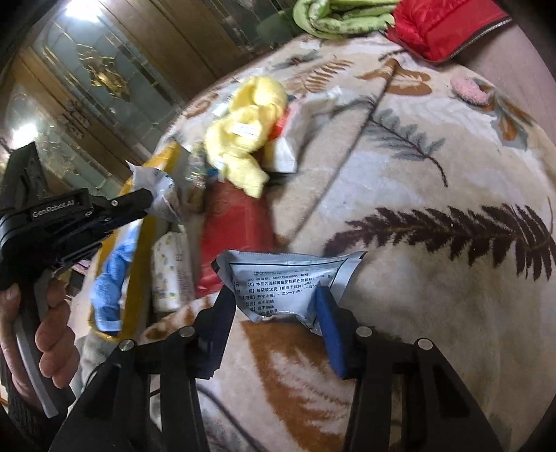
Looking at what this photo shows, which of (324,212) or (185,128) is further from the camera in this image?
(185,128)

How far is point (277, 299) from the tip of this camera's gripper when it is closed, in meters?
0.01

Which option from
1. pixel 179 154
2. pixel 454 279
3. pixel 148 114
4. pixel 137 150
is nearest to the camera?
pixel 454 279

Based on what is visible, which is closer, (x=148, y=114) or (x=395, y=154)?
(x=395, y=154)

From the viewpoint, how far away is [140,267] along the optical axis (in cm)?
20.3

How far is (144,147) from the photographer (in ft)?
3.74

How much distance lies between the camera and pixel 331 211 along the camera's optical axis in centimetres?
17.1

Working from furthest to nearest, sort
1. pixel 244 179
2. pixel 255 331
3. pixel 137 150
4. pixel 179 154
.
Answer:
pixel 137 150
pixel 179 154
pixel 244 179
pixel 255 331

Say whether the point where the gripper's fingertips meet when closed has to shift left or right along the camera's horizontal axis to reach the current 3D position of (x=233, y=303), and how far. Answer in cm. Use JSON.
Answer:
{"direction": "left", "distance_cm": 2.3}

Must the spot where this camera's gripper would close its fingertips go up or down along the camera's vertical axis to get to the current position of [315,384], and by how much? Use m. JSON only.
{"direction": "down", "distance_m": 0.061}

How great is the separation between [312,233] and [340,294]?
0.06 m

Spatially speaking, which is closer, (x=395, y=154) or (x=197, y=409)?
(x=197, y=409)

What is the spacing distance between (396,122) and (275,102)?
13.8 centimetres

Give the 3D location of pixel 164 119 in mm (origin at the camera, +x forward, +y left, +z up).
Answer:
(1031, 672, 702)

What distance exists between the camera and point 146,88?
0.83 m

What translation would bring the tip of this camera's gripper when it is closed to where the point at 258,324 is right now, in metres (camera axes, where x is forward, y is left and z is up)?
(0.026, 0.015, -0.032)

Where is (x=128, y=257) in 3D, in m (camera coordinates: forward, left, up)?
(0.270, 0.225, -0.033)

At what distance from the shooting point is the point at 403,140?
0.555 ft

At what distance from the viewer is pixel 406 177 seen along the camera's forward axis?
151mm

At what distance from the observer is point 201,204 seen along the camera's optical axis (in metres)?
0.24

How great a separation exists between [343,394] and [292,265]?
0.09 m

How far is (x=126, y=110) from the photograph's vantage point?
0.90 m

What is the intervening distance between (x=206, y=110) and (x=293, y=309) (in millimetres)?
528

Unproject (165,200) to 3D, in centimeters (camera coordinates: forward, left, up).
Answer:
(18.4, 10.6, 3.4)

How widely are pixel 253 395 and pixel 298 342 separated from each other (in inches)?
2.20

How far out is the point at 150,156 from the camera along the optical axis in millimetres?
1207

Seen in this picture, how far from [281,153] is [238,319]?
0.513 feet
